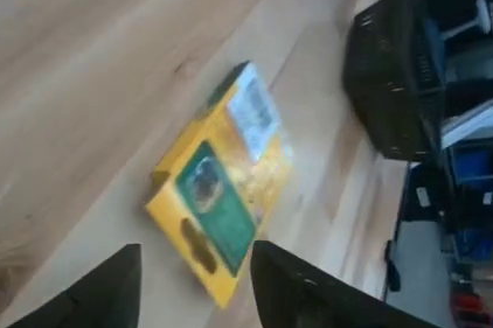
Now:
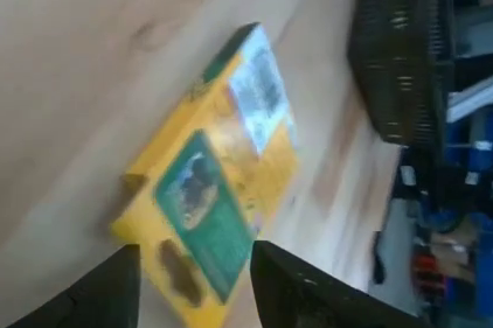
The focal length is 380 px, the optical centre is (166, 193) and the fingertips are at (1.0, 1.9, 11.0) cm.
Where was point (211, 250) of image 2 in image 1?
[221, 231]
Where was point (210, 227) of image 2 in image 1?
[219, 213]
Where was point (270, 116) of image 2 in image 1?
[263, 131]
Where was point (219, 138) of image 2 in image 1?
[221, 146]
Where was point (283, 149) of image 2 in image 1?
[277, 158]
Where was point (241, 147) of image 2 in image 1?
[240, 154]
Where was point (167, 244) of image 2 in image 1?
[186, 221]
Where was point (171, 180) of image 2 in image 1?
[186, 176]
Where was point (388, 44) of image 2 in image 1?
[376, 75]
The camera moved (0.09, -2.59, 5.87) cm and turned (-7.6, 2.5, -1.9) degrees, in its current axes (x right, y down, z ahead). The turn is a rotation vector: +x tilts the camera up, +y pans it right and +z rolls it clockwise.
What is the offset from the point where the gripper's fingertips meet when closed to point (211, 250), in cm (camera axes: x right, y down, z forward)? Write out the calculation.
Same point in image 1: (221, 231)
Lens distortion: small
With the camera's turn undone = (221, 231) rotated by (7.6, -2.5, 1.9) degrees = (203, 182)
Disparity in y = 182 - 250 = -68 px
Pixels from centre = 182 - 193 = -11 px
Depth = (focal length * move down - pixels from centre * move ahead) / disparity = (380 * (-2.59) - (-11) * 5.87) / (-68) = (-984.2 - (-64.57)) / (-68) = -919.63 / (-68) = 13.5 cm
Right of the camera = (x - centre x) * depth / focal length = (211 - 166) * 13.5 / 380 = 1.6 cm
Down from the camera = (y - centre y) * depth / focal length = (250 - 193) * 13.5 / 380 = 2.0 cm
Offset = (right, down, depth) - fingertips = (1.6, 2.0, 13.5) - (1.0, 1.9, 11.0) = (0.6, 0.1, 2.5) cm
Would the fingertips close on that exact spot? no
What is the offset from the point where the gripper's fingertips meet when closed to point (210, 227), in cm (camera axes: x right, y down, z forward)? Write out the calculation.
Same point in image 1: (219, 213)
Lens distortion: small
With the camera's turn undone = (219, 213) rotated by (7.6, -2.5, 1.9) degrees = (202, 164)
Disparity in y = 164 - 227 = -63 px
Pixels from centre = 164 - 193 = -29 px
Depth = (focal length * move down - pixels from centre * move ahead) / disparity = (380 * (-2.59) - (-29) * 5.87) / (-63) = (-984.2 - (-170.23)) / (-63) = -813.97 / (-63) = 12.9 cm
Right of the camera = (x - centre x) * depth / focal length = (210 - 166) * 12.9 / 380 = 1.5 cm
Down from the camera = (y - centre y) * depth / focal length = (227 - 193) * 12.9 / 380 = 1.2 cm
Offset = (right, down, depth) - fingertips = (1.5, 1.2, 12.9) - (1.0, 1.9, 11.0) = (0.5, -0.7, 1.9) cm
Would the fingertips close on that exact spot? no
